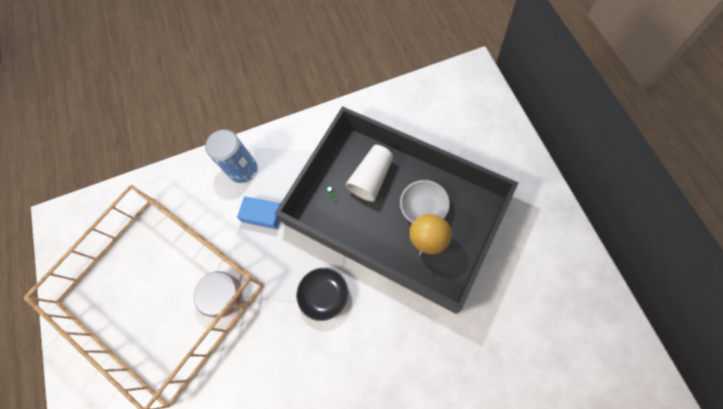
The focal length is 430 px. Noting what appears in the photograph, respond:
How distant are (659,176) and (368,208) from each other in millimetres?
510

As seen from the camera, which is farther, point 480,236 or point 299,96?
point 299,96

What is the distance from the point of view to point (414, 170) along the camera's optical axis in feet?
2.95

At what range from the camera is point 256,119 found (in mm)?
1817

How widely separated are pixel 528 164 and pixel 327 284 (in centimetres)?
47.7

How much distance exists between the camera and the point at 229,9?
6.664 ft

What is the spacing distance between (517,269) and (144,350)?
71.9cm

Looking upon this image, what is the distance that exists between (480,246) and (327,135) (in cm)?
37.1

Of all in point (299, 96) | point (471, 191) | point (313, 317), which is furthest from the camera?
point (299, 96)

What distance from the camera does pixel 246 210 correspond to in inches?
34.18

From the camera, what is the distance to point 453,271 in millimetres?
824

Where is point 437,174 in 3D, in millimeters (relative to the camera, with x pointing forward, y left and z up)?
(892, -158, 62)

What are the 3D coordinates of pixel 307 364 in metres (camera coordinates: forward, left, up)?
(0.797, 0.097, -0.290)

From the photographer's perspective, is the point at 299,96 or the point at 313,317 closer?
the point at 313,317

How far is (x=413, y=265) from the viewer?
83.4cm

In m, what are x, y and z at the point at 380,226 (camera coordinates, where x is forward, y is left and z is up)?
(0.866, -0.039, -0.044)

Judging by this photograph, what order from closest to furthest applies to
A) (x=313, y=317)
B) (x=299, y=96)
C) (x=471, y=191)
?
(x=313, y=317) < (x=471, y=191) < (x=299, y=96)

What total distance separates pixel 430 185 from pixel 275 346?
16.76 inches

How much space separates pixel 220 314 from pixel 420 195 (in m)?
0.43

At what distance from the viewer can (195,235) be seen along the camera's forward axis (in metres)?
0.81

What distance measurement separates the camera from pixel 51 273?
2.658ft

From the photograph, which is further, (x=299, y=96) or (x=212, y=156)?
(x=299, y=96)

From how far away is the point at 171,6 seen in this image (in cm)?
206.7
